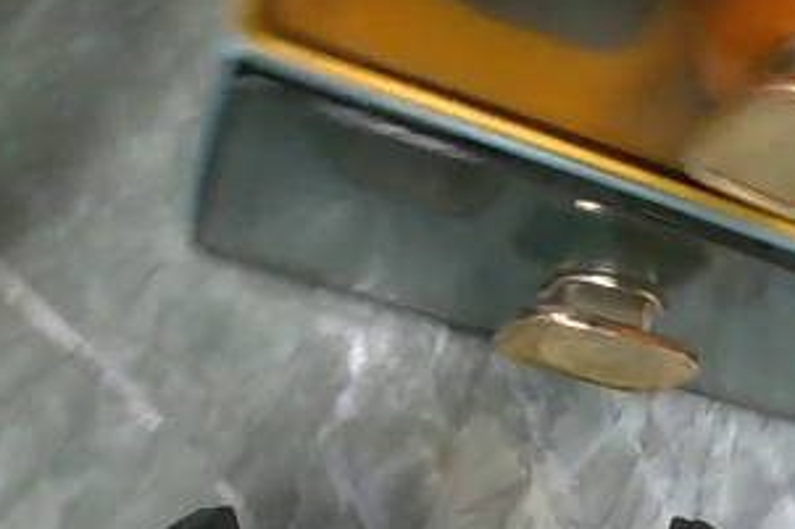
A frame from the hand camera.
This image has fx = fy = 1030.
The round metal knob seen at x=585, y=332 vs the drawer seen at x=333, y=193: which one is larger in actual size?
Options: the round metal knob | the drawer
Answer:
the drawer
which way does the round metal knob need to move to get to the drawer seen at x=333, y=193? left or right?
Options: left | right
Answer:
left
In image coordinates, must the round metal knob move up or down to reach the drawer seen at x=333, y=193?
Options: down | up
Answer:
up
